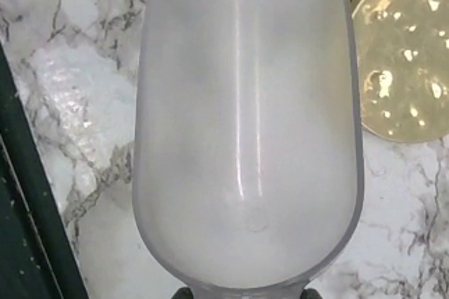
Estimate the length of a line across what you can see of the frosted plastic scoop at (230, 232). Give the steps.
Physical size ≈ 5.1 cm
Opposite edges: (141, 232), (352, 232)
Size in the image = 352 - 141 = 211 px
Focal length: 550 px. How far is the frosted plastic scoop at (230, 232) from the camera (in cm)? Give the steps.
Depth = focal length * physical size / size in the image = 550 * 5.1 / 211 = 13.3 cm
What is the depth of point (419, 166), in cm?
29.1
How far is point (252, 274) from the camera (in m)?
0.13
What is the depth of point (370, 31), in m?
0.24
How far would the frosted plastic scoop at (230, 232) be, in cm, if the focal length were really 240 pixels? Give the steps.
Depth = focal length * physical size / size in the image = 240 * 5.1 / 211 = 5.8 cm
